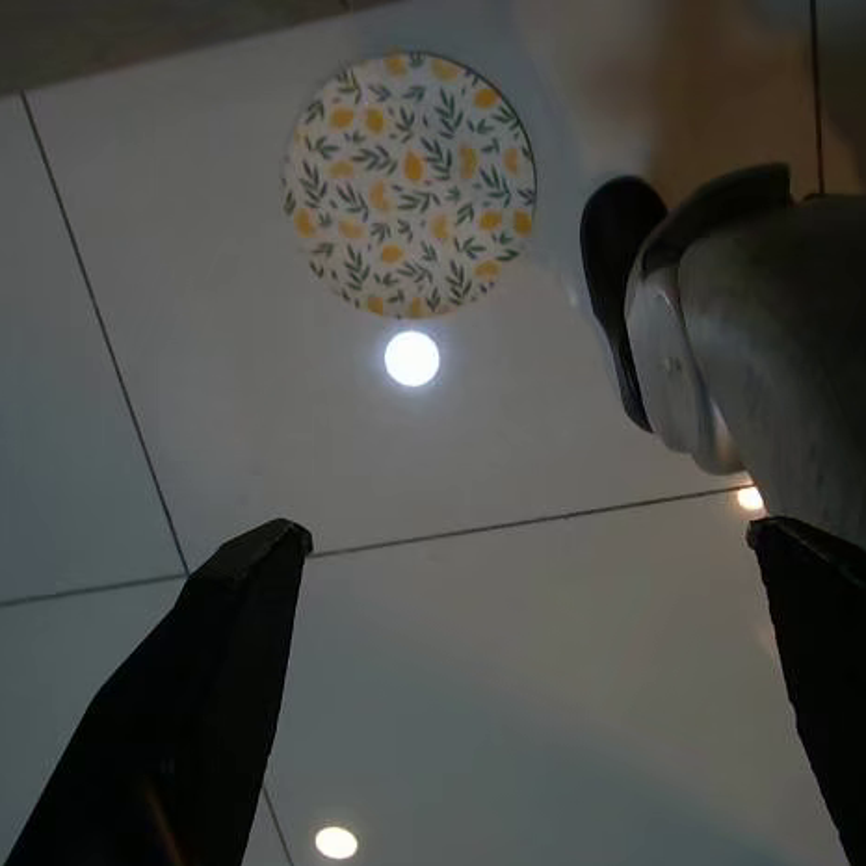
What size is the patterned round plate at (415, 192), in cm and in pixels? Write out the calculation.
Physical span ≈ 19.6 cm
Endpoints: (357, 63), (465, 303)
Span in the image = √((465 - 357)² + (303 - 63)²) = 263 px
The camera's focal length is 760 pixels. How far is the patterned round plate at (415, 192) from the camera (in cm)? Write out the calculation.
Distance from the camera = focal length × physical span / span in the image = 760 × 19.6 / 263 = 56.6 cm
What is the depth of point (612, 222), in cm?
57.6
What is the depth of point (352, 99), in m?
0.572
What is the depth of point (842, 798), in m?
0.087
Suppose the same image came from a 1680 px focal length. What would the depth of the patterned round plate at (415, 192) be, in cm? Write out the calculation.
Distance from the camera = focal length × physical span / span in the image = 1680 × 19.6 / 263 = 125.2 cm
